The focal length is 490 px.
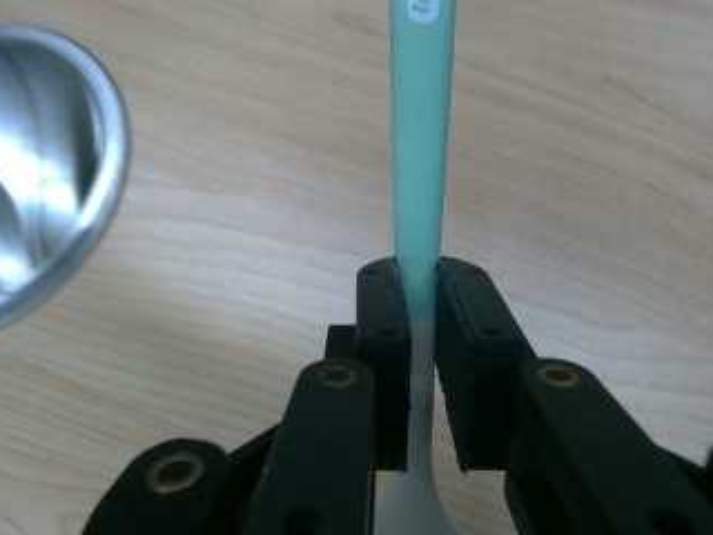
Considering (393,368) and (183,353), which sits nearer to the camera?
(393,368)

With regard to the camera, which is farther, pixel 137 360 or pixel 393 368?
pixel 137 360

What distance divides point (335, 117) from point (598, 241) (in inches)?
4.46

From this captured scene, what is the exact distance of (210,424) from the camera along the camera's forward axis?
0.174m

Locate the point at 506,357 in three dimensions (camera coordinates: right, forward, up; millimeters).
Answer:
(23, 75, -14)

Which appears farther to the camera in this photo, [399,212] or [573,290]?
[573,290]

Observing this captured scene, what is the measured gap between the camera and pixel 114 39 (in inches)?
8.87

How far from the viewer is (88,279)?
194mm

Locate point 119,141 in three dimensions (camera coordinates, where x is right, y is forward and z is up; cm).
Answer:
(-9.9, 20.6, 5.3)

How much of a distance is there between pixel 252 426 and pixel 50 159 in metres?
0.142

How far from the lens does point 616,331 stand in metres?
0.164

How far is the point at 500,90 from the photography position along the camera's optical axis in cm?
19.3

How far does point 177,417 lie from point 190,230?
7.1 cm

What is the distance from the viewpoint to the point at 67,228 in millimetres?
198

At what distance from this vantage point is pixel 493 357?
0.074 m

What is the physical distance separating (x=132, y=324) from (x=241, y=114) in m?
0.095

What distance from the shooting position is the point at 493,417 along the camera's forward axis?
0.077 metres
